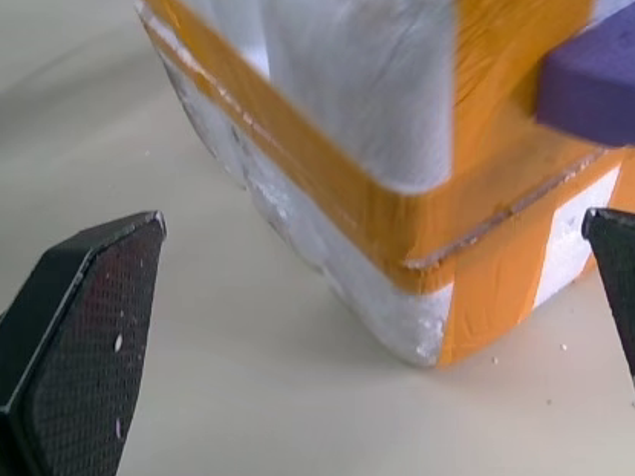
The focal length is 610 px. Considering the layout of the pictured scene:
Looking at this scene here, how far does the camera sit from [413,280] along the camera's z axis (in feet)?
0.653

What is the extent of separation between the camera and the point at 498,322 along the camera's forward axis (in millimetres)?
264

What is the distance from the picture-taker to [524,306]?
10.63 inches

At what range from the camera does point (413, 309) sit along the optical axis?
0.223m

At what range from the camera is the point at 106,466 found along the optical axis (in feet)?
0.246

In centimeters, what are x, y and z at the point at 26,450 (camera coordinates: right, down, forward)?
(-2.9, 2.1, 6.0)

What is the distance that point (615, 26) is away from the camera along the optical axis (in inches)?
5.29

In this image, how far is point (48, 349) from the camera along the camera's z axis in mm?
62

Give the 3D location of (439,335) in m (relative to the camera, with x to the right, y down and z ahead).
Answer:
(0.048, 0.038, 0.241)

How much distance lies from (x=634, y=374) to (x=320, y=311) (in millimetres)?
211

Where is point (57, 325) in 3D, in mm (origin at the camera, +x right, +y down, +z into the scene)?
(-28, 9, 65)

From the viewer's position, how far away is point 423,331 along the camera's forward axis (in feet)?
0.785

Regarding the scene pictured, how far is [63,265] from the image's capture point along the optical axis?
0.239 feet
